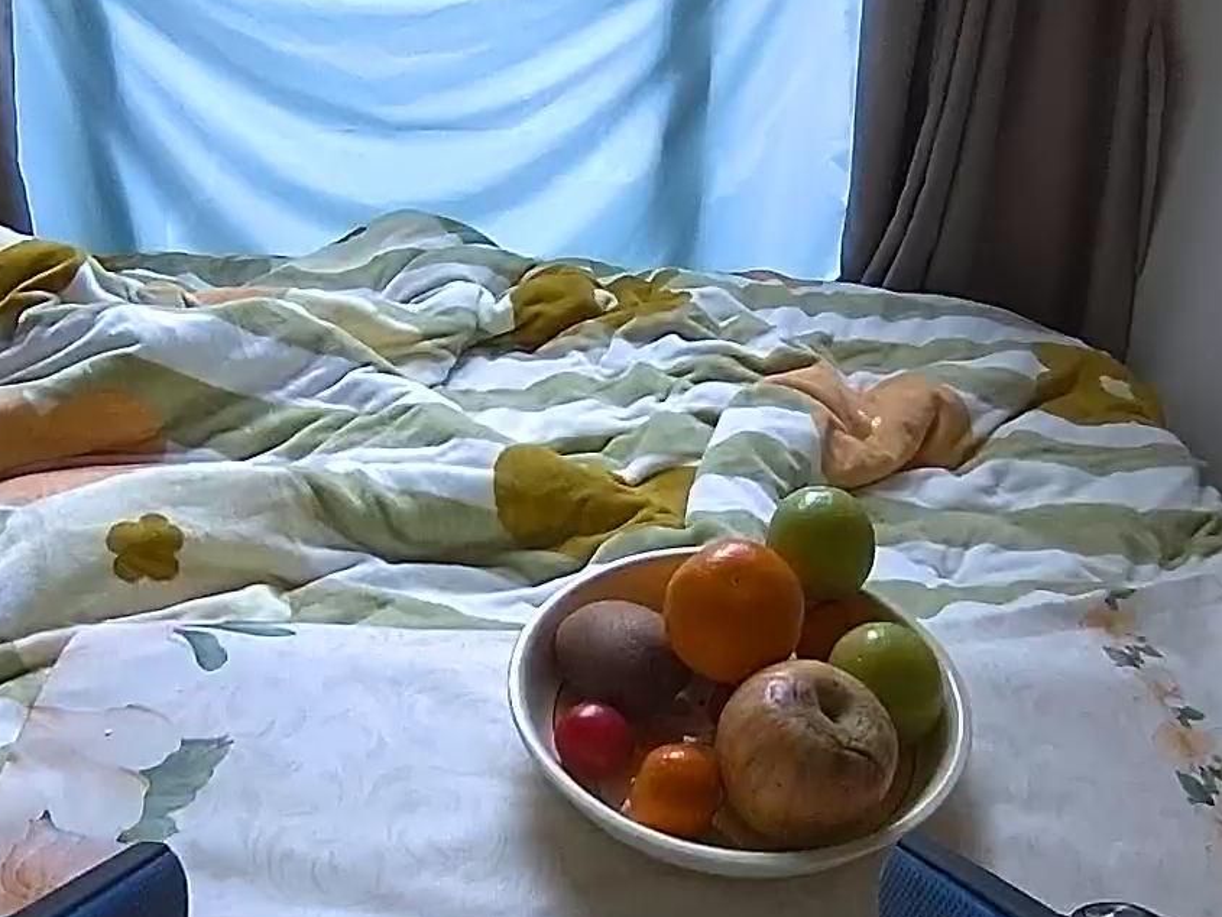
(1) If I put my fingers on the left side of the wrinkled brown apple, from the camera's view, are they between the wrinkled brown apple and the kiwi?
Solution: Yes
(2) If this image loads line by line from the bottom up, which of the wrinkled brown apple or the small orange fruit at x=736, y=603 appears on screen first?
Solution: The wrinkled brown apple
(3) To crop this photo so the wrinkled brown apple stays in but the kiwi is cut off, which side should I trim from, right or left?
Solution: Left
